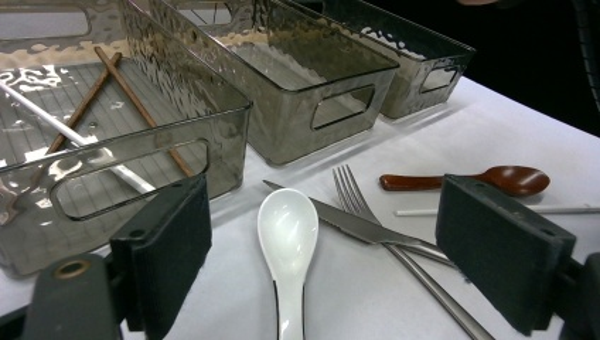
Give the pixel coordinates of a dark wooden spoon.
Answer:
(488,182)

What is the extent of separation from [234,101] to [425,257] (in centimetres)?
18.1

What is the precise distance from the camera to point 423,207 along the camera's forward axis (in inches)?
10.69

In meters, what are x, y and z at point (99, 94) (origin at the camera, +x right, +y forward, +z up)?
(-0.201, 0.306, 0.076)

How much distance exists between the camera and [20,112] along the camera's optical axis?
0.265 metres

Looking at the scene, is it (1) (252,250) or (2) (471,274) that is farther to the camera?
(1) (252,250)

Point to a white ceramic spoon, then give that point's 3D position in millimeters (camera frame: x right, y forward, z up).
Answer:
[286,227], at (-9, 216, -40)

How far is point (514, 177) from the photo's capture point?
0.300 metres

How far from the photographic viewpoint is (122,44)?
0.359 m

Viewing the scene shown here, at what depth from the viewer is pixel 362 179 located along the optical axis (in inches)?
11.22

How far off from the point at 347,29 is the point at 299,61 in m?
0.089

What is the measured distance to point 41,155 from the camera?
23.4 centimetres

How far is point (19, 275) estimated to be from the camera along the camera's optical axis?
6.50 inches

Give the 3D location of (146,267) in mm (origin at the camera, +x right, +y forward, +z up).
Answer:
(-31, 62, -20)

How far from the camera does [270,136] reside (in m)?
0.257

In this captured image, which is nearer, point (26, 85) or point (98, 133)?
point (98, 133)

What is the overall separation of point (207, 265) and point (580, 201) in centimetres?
38.0

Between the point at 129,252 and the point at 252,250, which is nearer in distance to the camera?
the point at 129,252

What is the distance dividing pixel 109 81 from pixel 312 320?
0.315m
